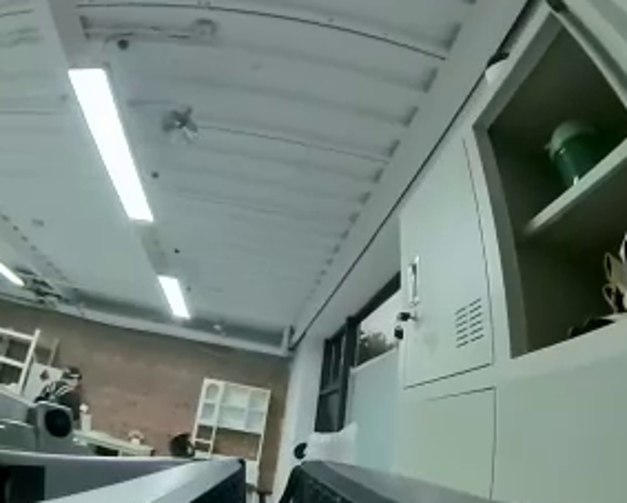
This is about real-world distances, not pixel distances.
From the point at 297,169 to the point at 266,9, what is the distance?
97.0 cm

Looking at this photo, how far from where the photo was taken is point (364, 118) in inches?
69.50

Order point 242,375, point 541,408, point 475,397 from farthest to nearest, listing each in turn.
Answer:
1. point 242,375
2. point 475,397
3. point 541,408

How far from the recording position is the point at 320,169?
82.69 inches

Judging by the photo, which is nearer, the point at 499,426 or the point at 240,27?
the point at 499,426

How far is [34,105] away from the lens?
162.7 cm

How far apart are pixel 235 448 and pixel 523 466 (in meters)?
4.17

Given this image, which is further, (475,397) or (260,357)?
(260,357)

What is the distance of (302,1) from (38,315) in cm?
497.6

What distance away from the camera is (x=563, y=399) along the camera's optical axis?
28.5cm

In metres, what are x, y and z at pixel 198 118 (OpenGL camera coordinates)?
(-0.653, 0.788, -1.826)

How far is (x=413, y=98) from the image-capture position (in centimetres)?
162.1

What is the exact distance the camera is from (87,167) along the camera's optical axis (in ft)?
6.81

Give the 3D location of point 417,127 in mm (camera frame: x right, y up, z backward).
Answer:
(557, 667, -1735)

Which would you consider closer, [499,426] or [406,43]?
[499,426]

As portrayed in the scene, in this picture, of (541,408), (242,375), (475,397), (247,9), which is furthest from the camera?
(242,375)

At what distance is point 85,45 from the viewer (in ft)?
4.62

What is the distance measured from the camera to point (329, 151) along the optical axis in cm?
198.3

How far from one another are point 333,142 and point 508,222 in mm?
1583

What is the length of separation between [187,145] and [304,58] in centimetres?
93.0

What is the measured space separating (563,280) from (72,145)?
259.4 cm

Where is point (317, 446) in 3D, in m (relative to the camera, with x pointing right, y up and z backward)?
(0.047, -1.227, -1.879)

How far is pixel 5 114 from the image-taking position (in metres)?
1.65
